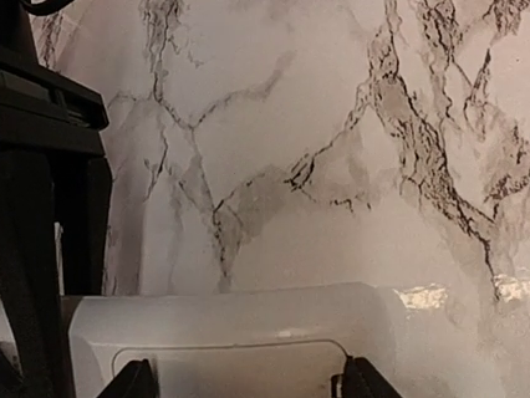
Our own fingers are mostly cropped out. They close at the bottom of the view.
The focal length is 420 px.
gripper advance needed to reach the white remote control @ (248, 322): 1.3 cm
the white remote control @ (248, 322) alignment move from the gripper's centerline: right by 0.0 cm and up by 0.8 cm
